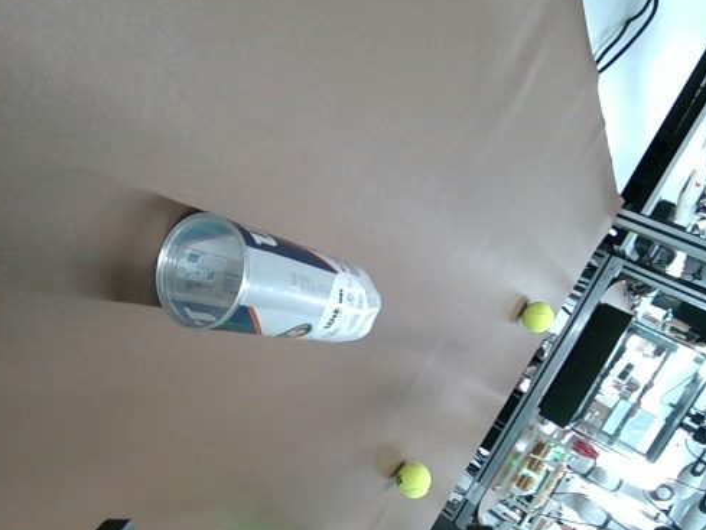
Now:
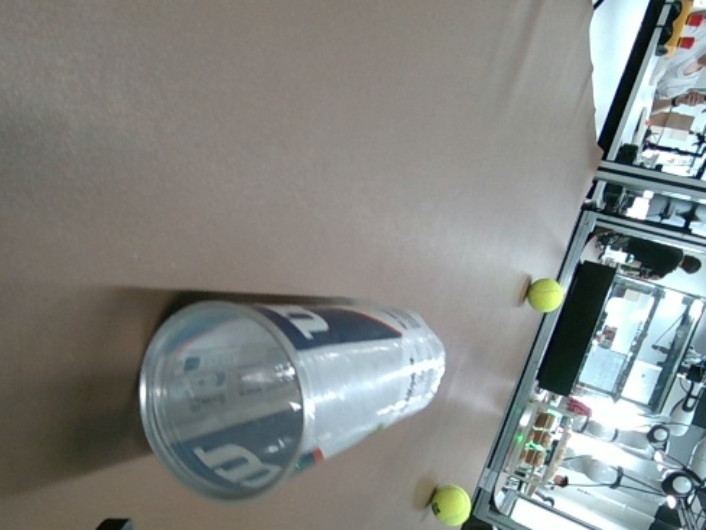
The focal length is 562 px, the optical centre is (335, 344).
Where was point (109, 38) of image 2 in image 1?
[173, 59]
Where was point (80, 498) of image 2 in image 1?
[111, 316]
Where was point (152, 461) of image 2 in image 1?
[156, 309]
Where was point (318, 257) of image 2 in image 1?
[295, 215]
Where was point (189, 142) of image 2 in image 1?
[211, 120]
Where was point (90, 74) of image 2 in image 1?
[160, 76]
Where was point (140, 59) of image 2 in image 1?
[189, 72]
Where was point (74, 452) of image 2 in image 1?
[113, 285]
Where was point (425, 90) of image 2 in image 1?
[400, 114]
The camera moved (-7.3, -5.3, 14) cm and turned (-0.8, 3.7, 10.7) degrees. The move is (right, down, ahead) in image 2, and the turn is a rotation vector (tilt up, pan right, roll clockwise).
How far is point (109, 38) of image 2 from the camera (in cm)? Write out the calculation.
Same point in image 1: (173, 59)
Lens distortion: small
Without the rotation = (173, 59) rotated by (0.8, -3.7, -10.7) degrees = (79, 82)
Disparity in y = 82 - 38 = 44 px
Pixels from centre = 82 - 344 = -262 px
Depth = (focal length · move down - pixels from centre · move ahead) / disparity = (562 · (-5.3) - (-262) · 14) / 44 = (-2978.6 - (-3668)) / 44 = 689.4 / 44 = 15.7 cm
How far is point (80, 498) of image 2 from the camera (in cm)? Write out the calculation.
Same point in image 1: (111, 316)
Lens distortion: small
Without the rotation = (111, 316) rotated by (0.8, -3.7, -10.7) degrees = (66, 354)
Disparity in y = 354 - 498 = -144 px
Pixels from centre = 354 - 344 = 10 px
Depth = (focal length · move down - pixels from centre · move ahead) / disparity = (562 · (-5.3) - 10 · 14) / (-144) = (-2978.6 - 140) / (-144) = -3118.6 / (-144) = 21.7 cm
